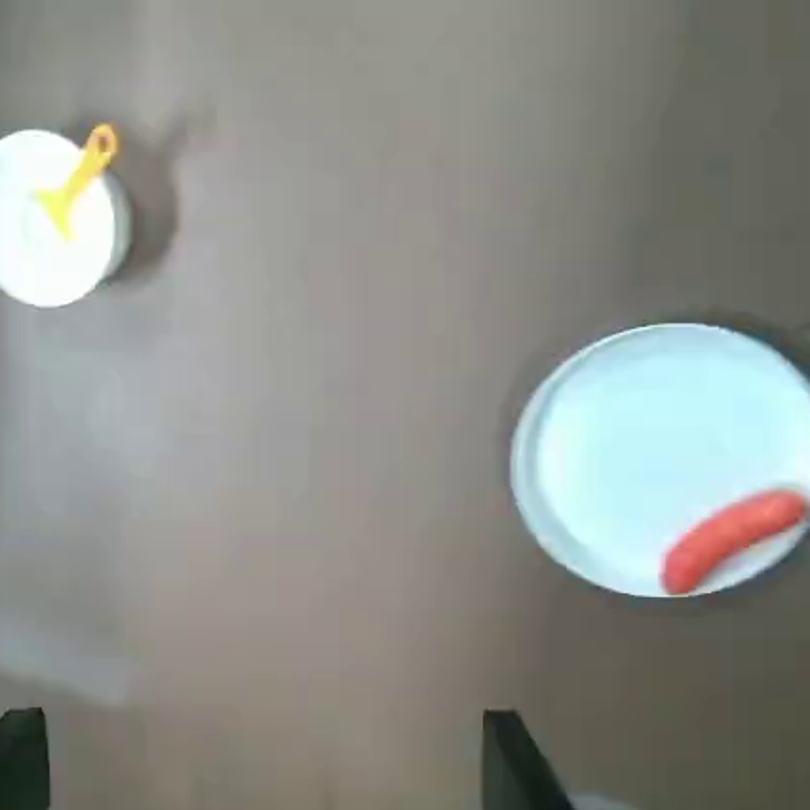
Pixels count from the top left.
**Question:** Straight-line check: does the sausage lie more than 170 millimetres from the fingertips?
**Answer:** Yes

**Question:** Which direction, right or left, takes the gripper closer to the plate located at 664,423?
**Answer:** Right

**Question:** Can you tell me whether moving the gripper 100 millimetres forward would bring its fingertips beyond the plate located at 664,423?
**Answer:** No

